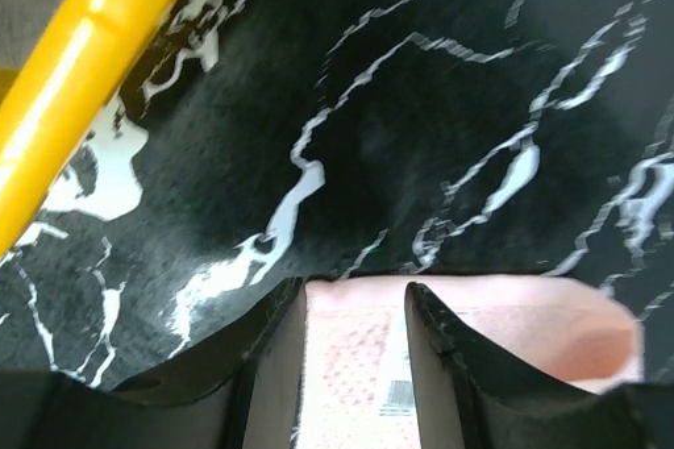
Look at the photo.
How much left-right adjustment before the fingers are lined up with the yellow bin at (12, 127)? No need to be exact.
To be in line with the yellow bin, the fingertips should slide 5 centimetres to the left.
